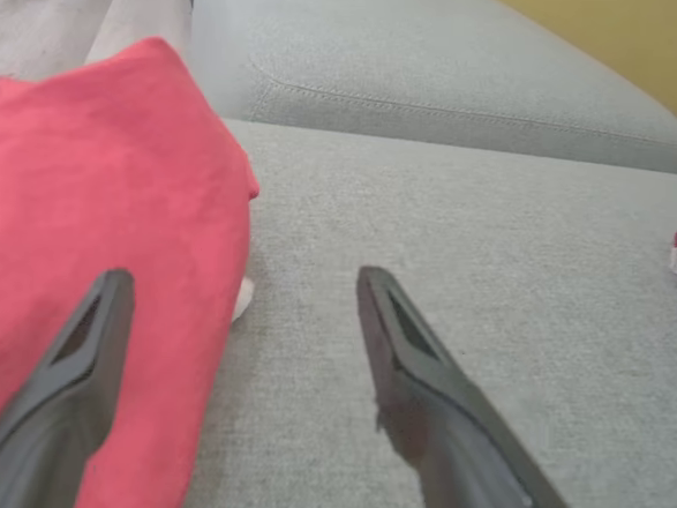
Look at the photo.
1. How far is the point at (x=311, y=405) from me, looking through this camera (centimetres)?
approximately 17.0cm
2. How far is the point at (x=280, y=313) from me, looking through this camera (centimetres)?
approximately 19.8cm
3. How far is the point at (x=381, y=159) from me, looking through this camera (centimetres)?
approximately 33.6cm
4. How far is the point at (x=351, y=156) from me, looking through this camera (centimetres)?
approximately 32.8cm
5. How far is the point at (x=329, y=461) from me, looking through this camera (centimetres)?
approximately 15.7cm
6. How far is the point at (x=607, y=398) from me, looking through this camera (centimetres)?
approximately 20.6cm
7. What depth does the camera see the point at (x=501, y=208) at (centimetres)?
approximately 30.7cm
